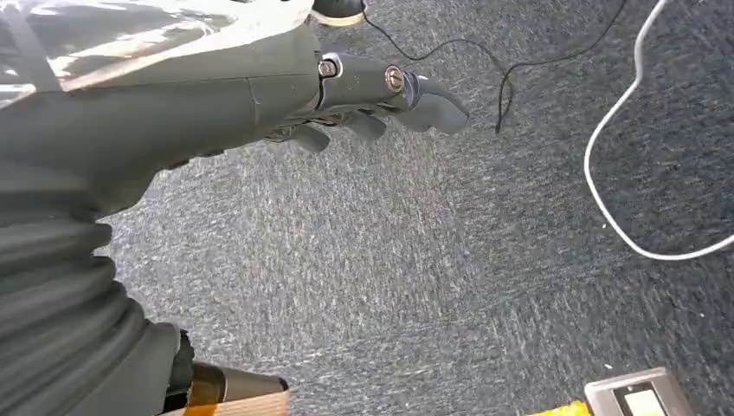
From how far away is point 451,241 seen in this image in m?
0.662

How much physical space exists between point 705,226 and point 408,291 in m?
0.464

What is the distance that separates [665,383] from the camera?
19.61 inches

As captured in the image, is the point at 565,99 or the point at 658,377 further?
the point at 565,99

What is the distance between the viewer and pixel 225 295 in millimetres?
746

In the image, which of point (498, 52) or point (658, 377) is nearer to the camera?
point (658, 377)

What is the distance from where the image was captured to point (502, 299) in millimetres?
603

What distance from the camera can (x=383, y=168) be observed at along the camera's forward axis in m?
0.756

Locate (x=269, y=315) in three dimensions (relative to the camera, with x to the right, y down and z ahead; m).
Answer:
(-0.202, 0.190, 0.705)

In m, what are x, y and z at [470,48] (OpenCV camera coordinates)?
(0.204, -0.359, 0.805)

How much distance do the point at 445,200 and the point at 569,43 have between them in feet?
1.353

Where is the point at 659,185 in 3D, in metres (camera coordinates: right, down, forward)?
(0.455, -0.047, 0.594)

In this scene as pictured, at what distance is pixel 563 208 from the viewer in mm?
627

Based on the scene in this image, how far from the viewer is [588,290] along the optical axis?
570 millimetres

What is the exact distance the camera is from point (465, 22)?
83.4 cm

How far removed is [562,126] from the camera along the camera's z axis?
26.83 inches

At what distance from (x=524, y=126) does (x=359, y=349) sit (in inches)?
20.03

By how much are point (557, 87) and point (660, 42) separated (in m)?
0.198

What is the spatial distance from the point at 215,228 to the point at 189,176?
0.554ft

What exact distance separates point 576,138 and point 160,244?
88.5cm

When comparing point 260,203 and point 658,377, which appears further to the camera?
point 260,203
